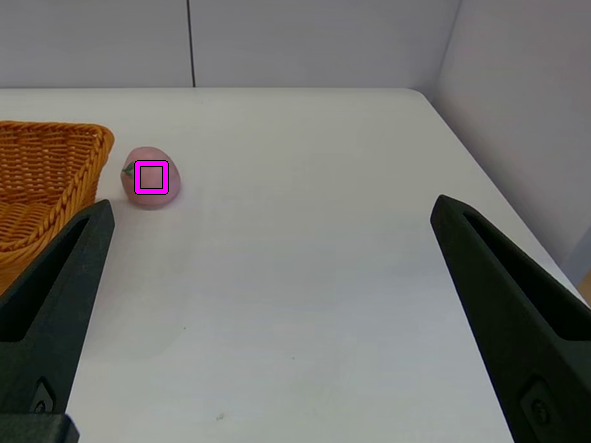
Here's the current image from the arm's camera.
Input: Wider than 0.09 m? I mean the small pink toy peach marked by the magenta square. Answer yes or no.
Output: no
